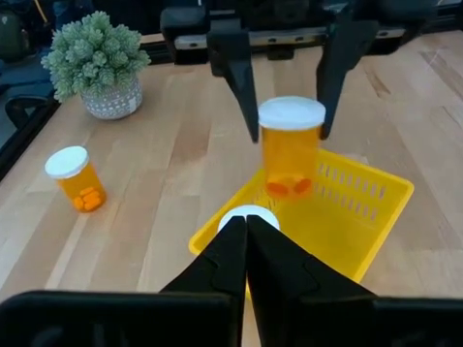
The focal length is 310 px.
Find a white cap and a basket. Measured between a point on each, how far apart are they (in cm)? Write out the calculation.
White cap: at (290, 113), depth ≈ 20.8 cm
Basket: at (339, 222), depth ≈ 29.1 cm
Difference across the image ≈ 10.8 cm
Depth difference = 29.1 - 20.8 = 8.3 cm
Distance = sqrt(difference across the image^2 + depth difference^2) = sqrt(10.8^2 + 8.3^2) = 13.6 cm
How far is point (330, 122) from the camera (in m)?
0.216
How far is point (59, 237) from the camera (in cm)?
33.2
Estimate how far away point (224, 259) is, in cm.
7.1
